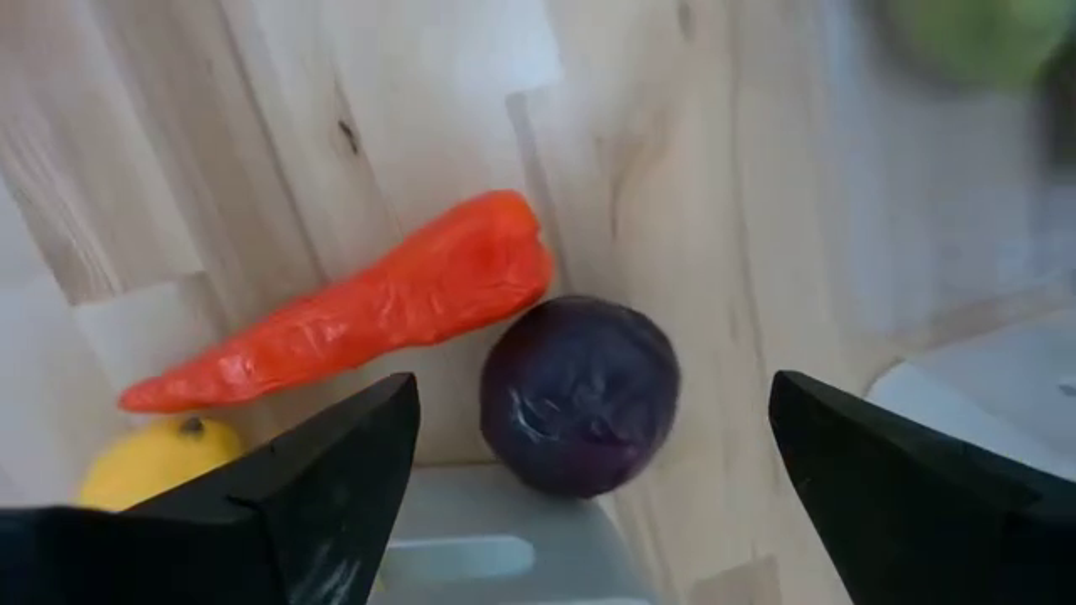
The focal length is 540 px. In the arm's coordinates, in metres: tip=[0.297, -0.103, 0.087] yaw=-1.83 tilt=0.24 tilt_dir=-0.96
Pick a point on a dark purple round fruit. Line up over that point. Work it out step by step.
Dark purple round fruit: at (579, 395)
Where the gripper would land: (555, 342)
Error right in the picture ≈ 0.006 m
Error up in the picture ≈ -0.014 m
Picture right, in the arm's axes = (cos(yaw), sin(yaw)) = (cos(-1.83), sin(-1.83)) = (-0.256, -0.967)
Picture up, in the arm's axes = (-sin(yaw), cos(yaw)) = (0.967, -0.256)
Move = error right × picture right + error up × picture up = 0.006 × (-0.256, -0.967) + (-0.014) × (0.967, -0.256) = (-0.015, -0.002) m
Target = tip + move = (0.297, -0.103) + (-0.015, -0.002) = (0.282, -0.105) m
Distance to move = √((-0.015)² + (-0.002)²) = 0.015 m
Already lined up (within 0.02 m)? 0.015 < 0.02, so yes
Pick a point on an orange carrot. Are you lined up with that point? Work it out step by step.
Orange carrot: at (352, 303)
Where the gripper would land: (555, 342)
Error right in the picture ≈ -0.057 m
Error up in the picture ≈ 0.010 m
Picture right, in the arm's axes = (cos(yaw), sin(yaw)) = (cos(-1.83), sin(-1.83)) = (-0.256, -0.967)
Picture up, in the arm's axes = (-sin(yaw), cos(yaw)) = (0.967, -0.256)
Move = error right × picture right + error up × picture up = -0.057 × (-0.256, -0.967) + 0.010 × (0.967, -0.256) = (0.024, 0.053) m
Target = tip + move = (0.297, -0.103) + (0.024, 0.053) = (0.321, -0.050) m
Distance to move = √(0.024² + 0.053²) = 0.058 m
Lined up (within 0.02 m)? 0.058 ≥ 0.02, so no
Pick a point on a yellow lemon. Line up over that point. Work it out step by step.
Yellow lemon: at (160, 462)
Where the gripper would land: (555, 342)
Error right in the picture ≈ -0.114 m
Error up in the picture ≈ -0.035 m
Picture right, in the arm's axes = (cos(yaw), sin(yaw)) = (cos(-1.83), sin(-1.83)) = (-0.256, -0.967)
Picture up, in the arm's axes = (-sin(yaw), cos(yaw)) = (0.967, -0.256)
Move = error right × picture right + error up × picture up = -0.114 × (-0.256, -0.967) + (-0.035) × (0.967, -0.256) = (-0.005, 0.119) m
Target = tip + move = (0.297, -0.103) + (-0.005, 0.119) = (0.292, 0.016) m
Distance to move = √((-0.005)² + 0.119²) = 0.119 m
Already lined up (within 0.02 m)? 0.119 ≥ 0.02, so no
